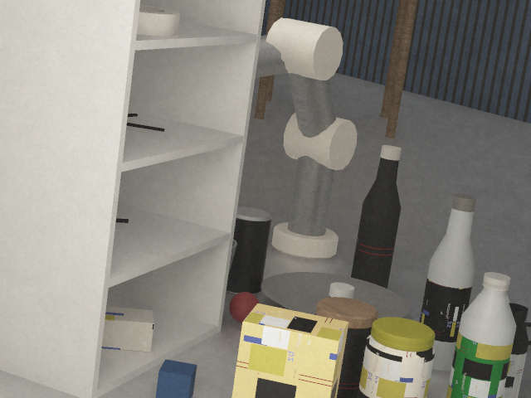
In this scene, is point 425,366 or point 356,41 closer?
point 425,366

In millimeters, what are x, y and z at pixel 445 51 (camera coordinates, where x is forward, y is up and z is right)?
(4258, 548, 668)

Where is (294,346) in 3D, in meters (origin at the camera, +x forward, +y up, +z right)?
(1.110, -0.143, 0.028)

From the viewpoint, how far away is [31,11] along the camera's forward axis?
1.22 metres

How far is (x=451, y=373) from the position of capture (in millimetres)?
1345

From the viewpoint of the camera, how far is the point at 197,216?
1518mm

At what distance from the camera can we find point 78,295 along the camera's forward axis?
4.110 feet

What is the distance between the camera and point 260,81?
3.27 metres

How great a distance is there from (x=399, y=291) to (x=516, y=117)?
234.6 cm

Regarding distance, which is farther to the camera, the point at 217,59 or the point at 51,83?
the point at 217,59

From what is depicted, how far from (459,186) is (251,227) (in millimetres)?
1162

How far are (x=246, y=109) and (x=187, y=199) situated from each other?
0.15 meters

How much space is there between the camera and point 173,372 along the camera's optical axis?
1283 millimetres

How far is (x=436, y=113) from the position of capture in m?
3.92

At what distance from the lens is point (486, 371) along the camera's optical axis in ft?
4.30

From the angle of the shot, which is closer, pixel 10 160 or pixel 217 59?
pixel 10 160

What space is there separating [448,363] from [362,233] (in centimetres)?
33.3

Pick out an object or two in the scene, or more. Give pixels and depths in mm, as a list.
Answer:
- jar [397,360]: 1222 mm
- can [249,250]: 1680 mm
